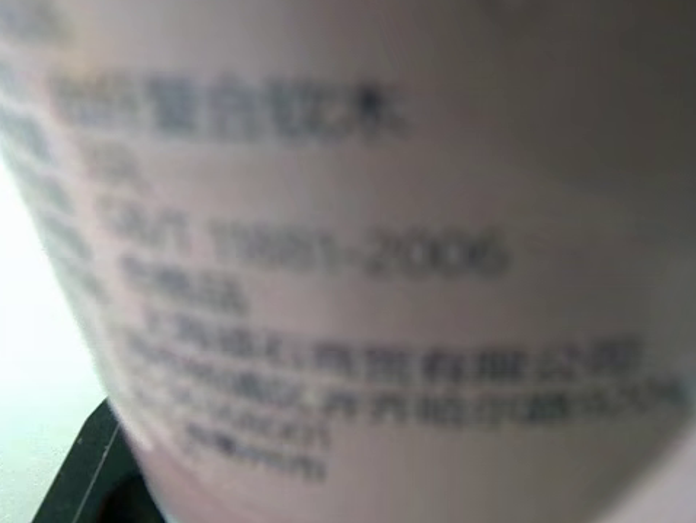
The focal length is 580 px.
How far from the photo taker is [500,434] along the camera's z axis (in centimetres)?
6.3

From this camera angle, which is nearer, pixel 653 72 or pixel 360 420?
pixel 360 420

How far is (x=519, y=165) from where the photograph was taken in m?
0.10

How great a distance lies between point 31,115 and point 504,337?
0.235 feet

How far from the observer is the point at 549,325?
66 mm

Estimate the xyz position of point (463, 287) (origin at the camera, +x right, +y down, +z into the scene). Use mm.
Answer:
(12, 3, 61)

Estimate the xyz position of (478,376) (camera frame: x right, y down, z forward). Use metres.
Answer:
(0.014, 0.012, 0.062)

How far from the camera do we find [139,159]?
79mm

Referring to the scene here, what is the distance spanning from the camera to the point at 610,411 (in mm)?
85

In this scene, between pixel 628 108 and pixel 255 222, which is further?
pixel 628 108

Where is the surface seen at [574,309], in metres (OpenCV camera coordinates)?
(0.033, 0.007, 0.082)

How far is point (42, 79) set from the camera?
0.07 m

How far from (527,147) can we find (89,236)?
75 millimetres

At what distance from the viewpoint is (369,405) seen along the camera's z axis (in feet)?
0.22

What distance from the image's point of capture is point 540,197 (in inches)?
3.99

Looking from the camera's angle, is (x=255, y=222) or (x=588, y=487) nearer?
(x=255, y=222)

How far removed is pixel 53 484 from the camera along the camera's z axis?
0.217 ft

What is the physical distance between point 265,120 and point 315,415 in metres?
0.04

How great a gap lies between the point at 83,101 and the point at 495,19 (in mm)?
65

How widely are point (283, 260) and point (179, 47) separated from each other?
27mm
